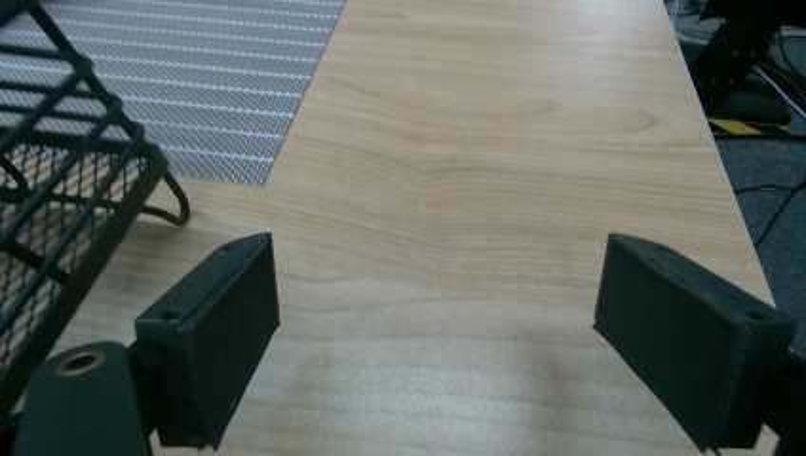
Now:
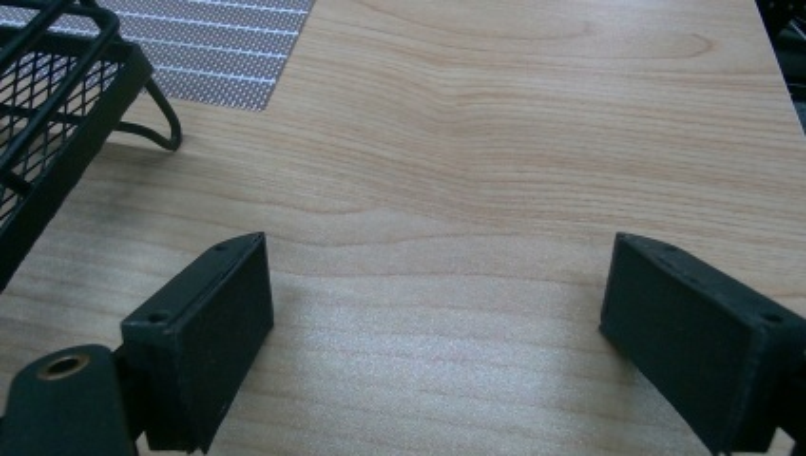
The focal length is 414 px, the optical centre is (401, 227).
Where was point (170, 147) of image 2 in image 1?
[179, 222]
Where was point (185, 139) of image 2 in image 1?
[192, 215]
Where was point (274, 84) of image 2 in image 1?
[272, 162]
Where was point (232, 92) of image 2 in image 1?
[235, 170]
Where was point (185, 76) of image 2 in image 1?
[193, 156]
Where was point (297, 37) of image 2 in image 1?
[292, 118]
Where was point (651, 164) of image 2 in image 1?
[604, 230]
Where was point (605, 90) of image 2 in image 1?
[564, 163]
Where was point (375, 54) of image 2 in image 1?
[361, 133]
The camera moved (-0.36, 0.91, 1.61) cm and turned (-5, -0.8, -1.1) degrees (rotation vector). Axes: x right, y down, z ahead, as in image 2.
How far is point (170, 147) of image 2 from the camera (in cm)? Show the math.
Same point in image 1: (179, 222)
Lens distortion: small
Corrected for the turn = (179, 222) rotated by (5, 0.8, 1.1) degrees = (186, 182)
Disparity in y = 182 - 147 = 35 px
Pixels from centre = 182 - 227 = -45 px
Depth = (focal length · move down - pixels from centre · move ahead) / disparity = (414 · 0.91 - (-45) · 1.61) / 35 = (376.74 - (-72.45)) / 35 = 449.19 / 35 = 12.8 cm
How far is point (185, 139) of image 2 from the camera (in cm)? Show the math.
Same point in image 1: (192, 215)
Lens distortion: small
Corrected for the turn = (192, 215) rotated by (5, 0.8, 1.1) degrees = (198, 175)
Disparity in y = 175 - 139 = 36 px
Pixels from centre = 175 - 227 = -52 px
Depth = (focal length · move down - pixels from centre · move ahead) / disparity = (414 · 0.91 - (-52) · 1.61) / 36 = (376.74 - (-83.72)) / 36 = 460.46 / 36 = 12.8 cm
